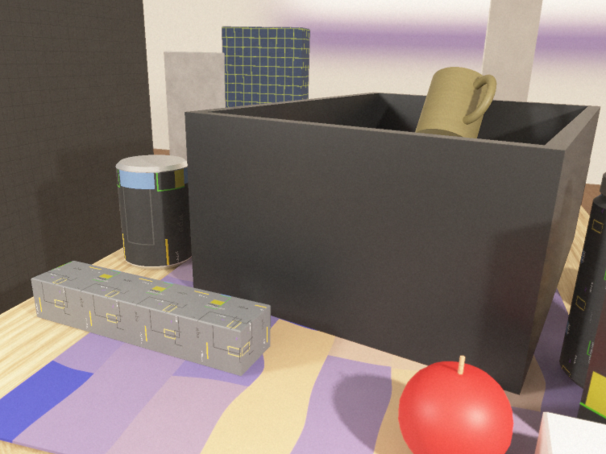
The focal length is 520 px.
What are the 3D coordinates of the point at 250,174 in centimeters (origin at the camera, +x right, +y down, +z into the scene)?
(-4.4, -4.4, 43.0)

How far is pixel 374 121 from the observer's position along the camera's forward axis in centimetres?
76.3

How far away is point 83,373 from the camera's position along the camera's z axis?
1.215 ft

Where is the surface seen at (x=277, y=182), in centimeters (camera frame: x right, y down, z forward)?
(-2.0, -3.6, 41.7)

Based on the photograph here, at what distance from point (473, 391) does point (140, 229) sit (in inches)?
14.83

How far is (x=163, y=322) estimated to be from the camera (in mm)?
386

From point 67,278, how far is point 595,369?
38.9cm

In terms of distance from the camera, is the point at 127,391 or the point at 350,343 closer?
the point at 127,391

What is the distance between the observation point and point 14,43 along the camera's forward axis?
29.62 inches

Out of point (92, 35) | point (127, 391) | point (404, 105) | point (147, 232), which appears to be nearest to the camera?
point (127, 391)

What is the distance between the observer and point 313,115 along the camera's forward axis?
61.0cm

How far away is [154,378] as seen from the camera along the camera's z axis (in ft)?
1.200

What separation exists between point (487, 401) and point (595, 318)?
0.423 ft

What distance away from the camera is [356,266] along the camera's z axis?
398mm

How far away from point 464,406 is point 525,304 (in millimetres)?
106

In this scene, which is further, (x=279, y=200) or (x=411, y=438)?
(x=279, y=200)

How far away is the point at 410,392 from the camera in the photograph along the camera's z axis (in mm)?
284
